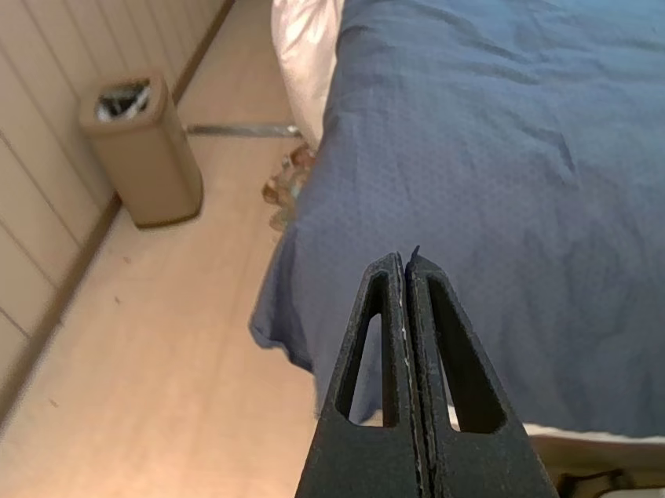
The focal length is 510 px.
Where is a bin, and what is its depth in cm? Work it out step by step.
Position in the image: (142, 148)
Endpoints: (114, 81), (170, 225)
Size in the image = √((170 − 114)² + (225 − 81)²) = 155 px
Real size ≈ 35.9 cm
Depth = focal length × real size ÷ size in the image = 510 × 35.9 ÷ 155 = 118.1 cm
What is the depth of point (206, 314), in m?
1.158
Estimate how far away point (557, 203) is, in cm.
37.6
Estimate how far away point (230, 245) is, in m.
1.264
